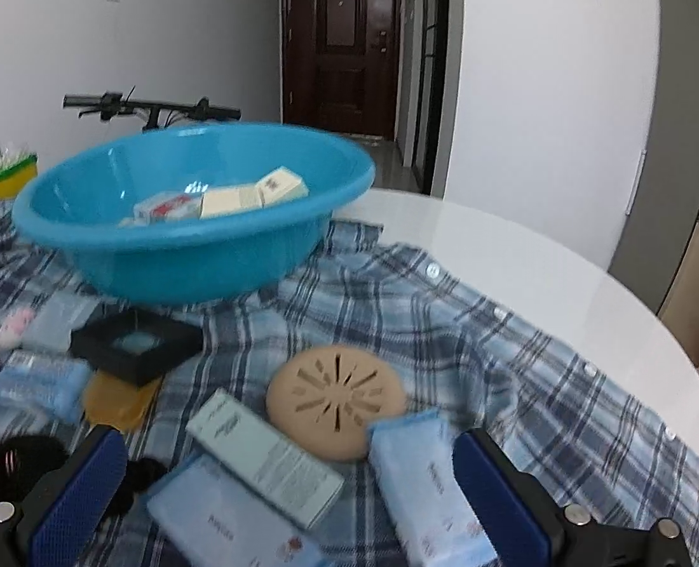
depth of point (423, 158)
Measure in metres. 2.70 m.
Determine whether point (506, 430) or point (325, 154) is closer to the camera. Point (506, 430).
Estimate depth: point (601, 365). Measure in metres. 0.29 m.
